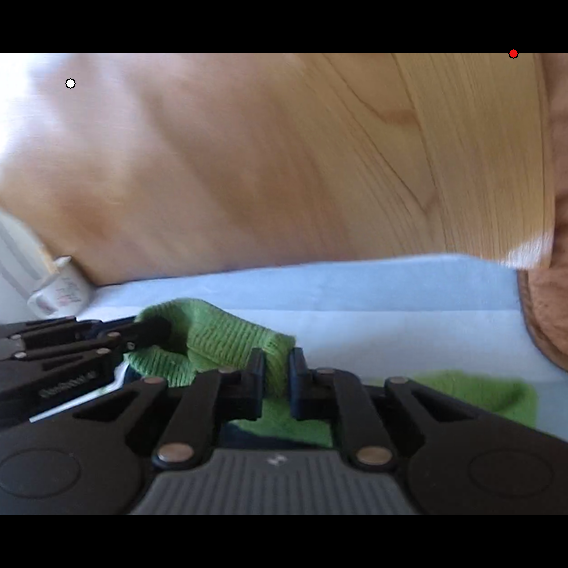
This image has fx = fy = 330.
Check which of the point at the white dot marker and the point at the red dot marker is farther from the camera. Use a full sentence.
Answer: For the point at the white dot marker versus the point at the red dot marker, the deeper object is the point at the white dot marker.
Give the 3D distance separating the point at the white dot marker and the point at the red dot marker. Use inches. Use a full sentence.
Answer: The 3D distance between the point at the white dot marker and the point at the red dot marker comes to 14.1 inches.
